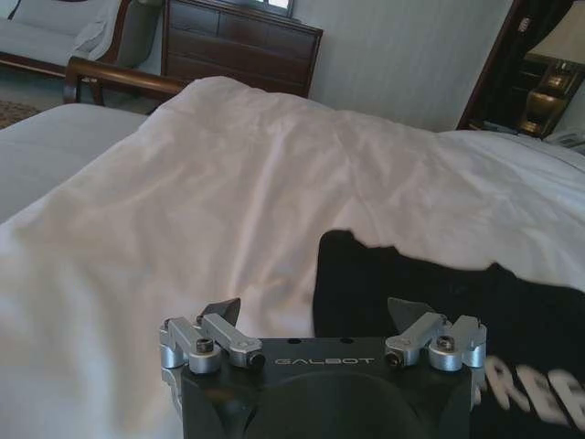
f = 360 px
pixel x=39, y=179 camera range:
2.7 ft
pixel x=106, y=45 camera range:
7.9 ft
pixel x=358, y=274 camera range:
1.4 ft
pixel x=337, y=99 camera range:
11.0 ft
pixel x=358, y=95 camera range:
11.0 ft
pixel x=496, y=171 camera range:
3.5 ft
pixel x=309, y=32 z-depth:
8.7 ft
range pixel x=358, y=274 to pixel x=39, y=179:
2.6 ft
